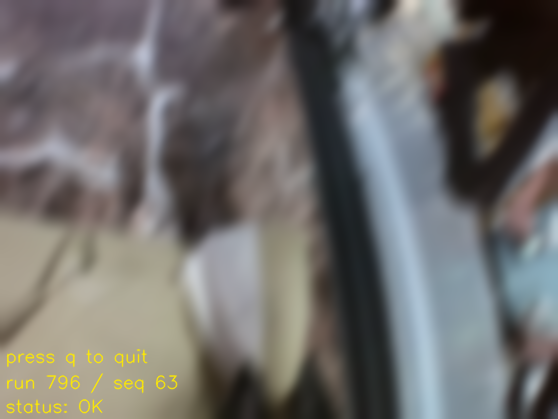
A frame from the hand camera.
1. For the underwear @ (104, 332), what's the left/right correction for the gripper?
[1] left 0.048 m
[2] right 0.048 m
[1]
